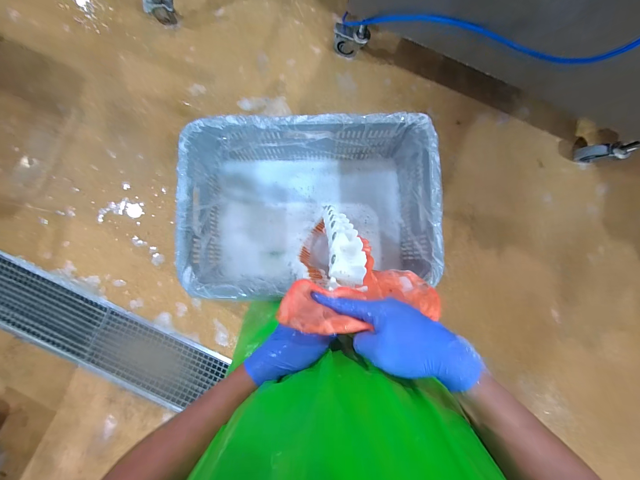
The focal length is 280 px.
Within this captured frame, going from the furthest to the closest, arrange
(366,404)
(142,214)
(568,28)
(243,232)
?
(142,214) → (568,28) → (243,232) → (366,404)

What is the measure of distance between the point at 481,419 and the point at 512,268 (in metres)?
1.29

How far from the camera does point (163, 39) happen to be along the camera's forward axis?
1.46m

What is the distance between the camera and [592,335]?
133.6 cm

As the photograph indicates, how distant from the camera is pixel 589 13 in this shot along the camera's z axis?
32.00 inches

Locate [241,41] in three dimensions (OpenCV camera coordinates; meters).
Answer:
(-0.415, -1.053, 1.503)

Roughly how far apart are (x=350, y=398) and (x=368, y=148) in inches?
23.18

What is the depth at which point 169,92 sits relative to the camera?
4.740ft

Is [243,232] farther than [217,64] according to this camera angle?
No

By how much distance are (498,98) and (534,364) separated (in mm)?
1311

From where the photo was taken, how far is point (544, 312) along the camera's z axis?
1.33 meters

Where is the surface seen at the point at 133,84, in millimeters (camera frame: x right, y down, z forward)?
(-945, -785, 1435)

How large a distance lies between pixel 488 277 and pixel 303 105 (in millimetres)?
1253

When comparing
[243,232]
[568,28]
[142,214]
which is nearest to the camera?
[243,232]

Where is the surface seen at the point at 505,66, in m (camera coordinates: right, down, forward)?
(0.689, -0.642, 1.051)

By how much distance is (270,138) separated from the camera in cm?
63.5

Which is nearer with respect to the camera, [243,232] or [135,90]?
[243,232]

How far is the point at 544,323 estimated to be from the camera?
52.71 inches

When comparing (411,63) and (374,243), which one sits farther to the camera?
(411,63)

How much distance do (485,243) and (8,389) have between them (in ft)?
7.68

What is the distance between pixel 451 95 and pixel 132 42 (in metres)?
1.64

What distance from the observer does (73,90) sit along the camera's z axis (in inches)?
54.43

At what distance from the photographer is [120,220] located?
1359 mm
